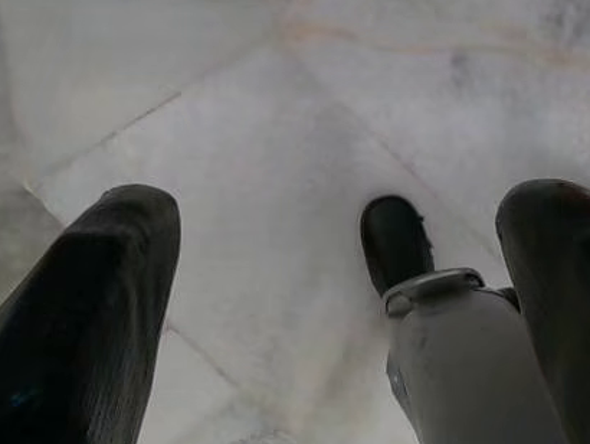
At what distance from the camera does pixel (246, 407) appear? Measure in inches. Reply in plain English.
The distance from the camera to pixel (246, 407) is 27.8 in.
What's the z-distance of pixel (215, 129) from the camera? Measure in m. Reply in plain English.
The depth of pixel (215, 129) is 0.655 m.
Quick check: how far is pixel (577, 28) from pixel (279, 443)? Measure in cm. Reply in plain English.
The straight-line distance between pixel (577, 28) and pixel (279, 443) is 57.4 cm.
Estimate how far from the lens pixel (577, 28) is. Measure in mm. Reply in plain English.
From the lens, pixel (577, 28) is about 615 mm away.
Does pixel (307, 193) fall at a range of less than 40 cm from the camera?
no
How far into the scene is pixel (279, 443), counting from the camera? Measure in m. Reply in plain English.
The camera is separated from pixel (279, 443) by 0.710 m.
